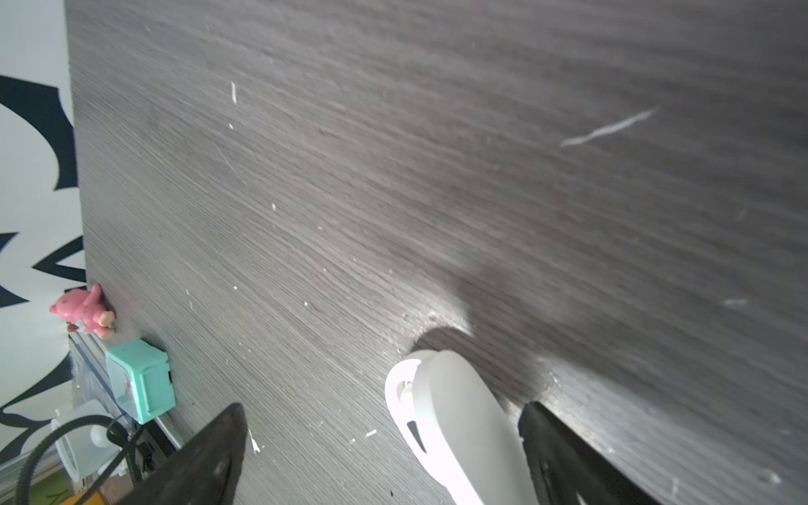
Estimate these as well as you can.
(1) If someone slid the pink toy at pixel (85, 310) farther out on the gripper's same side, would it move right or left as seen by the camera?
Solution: Left.
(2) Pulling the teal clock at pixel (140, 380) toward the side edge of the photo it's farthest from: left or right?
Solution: Right.
